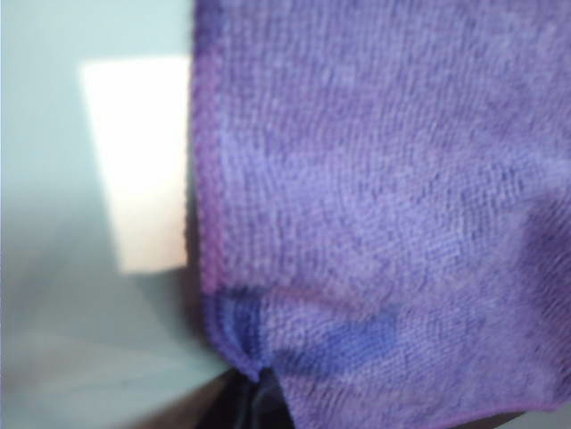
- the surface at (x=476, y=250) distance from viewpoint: 11.4 centimetres.
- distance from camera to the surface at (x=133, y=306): 8.8 centimetres.
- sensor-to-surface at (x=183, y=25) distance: 7.4 centimetres.
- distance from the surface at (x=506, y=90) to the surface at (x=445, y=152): 2.2 centimetres.
